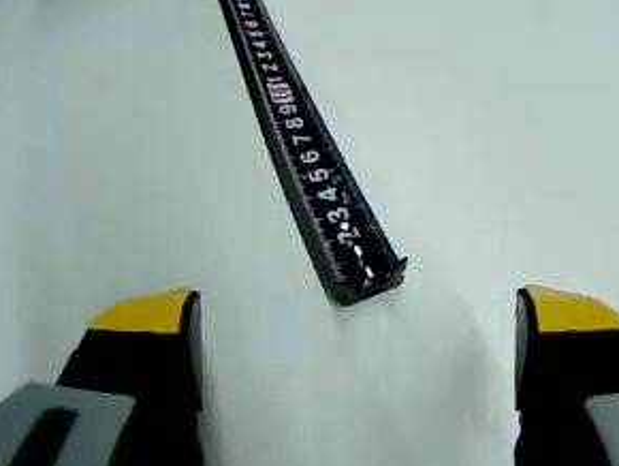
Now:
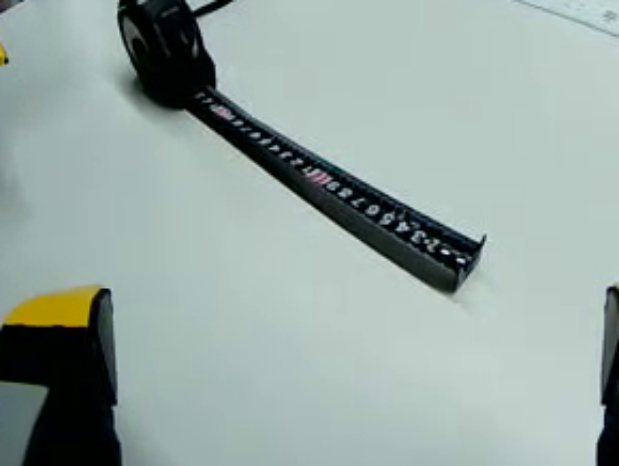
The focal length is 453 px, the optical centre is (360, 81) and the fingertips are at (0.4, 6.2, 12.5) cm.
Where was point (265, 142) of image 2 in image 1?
[256, 34]
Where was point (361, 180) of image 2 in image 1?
[320, 115]
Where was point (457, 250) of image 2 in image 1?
[370, 257]
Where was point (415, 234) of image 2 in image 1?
[337, 209]
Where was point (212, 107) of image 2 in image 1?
out of view
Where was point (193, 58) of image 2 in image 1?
out of view
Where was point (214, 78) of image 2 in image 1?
out of view
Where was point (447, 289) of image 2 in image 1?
[337, 300]
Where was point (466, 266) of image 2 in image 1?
[368, 284]
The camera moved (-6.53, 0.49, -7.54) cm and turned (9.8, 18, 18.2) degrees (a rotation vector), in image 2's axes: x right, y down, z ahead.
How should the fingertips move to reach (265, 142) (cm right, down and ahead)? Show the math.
Match in image 1: (256, 34)
Lens distortion: small
Without the rotation = (256, 34) rotated by (-9.8, -18, -18.2) degrees = (92, 175)
Disparity in x = 92 - 265 = -173 px
Pixels from centre = 92 - 360 = -268 px
Depth = (focal length · move right - pixels from centre · move ahead) / disparity = (453 · (-6.53) - (-268) · (-7.54)) / (-173) = (-2958.09 - 2020.72) / (-173) = -4978.81 / (-173) = 28.8 cm
Right of the camera ≈ -6.2 cm
Down from the camera ≈ 4.0 cm
Offset = (right, down, depth) - fingertips = (-6.2, 4.0, 28.8) - (0.4, 6.2, 12.5) = (-6.6, -2.2, 16.3) cm
If I closed now, would that point be between the fingertips? no
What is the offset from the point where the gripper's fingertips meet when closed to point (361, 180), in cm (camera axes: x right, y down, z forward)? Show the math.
Match in image 1: (320, 115)
Lens distortion: small
Without the rotation = (320, 115) rotated by (-9.8, -18, -18.2) degrees = (194, 236)
Disparity in x = 194 - 361 = -167 px
Pixels from centre = 194 - 360 = -166 px
Depth = (focal length · move right - pixels from centre · move ahead) / disparity = (453 · (-6.53) - (-166) · (-7.54)) / (-167) = (-2958.09 - 1251.64) / (-167) = -4209.73 / (-167) = 25.2 cm
Right of the camera = (x - centre x) · depth / focal length = (361 - 360) · 25.2 / 453 = 0.1 cm
Down from the camera = (y - centre y) · depth / focal length = (180 - 81) · 25.2 / 453 = 5.5 cm
Offset = (right, down, depth) - fingertips = (0.1, 5.5, 25.2) - (0.4, 6.2, 12.5) = (-0.3, -0.7, 12.7) cm
If I closed now, would that point be between the fingertips? no
